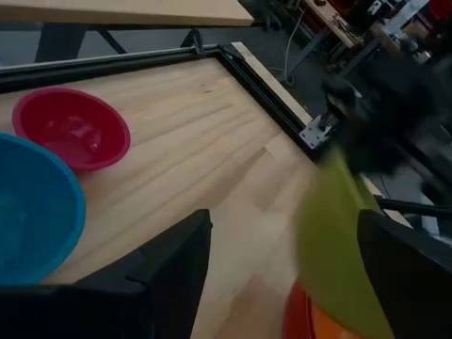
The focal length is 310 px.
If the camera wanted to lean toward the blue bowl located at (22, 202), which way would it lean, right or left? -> Left
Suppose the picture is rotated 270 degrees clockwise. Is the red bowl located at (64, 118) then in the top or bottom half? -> Bottom
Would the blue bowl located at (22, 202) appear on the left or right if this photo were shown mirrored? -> Right
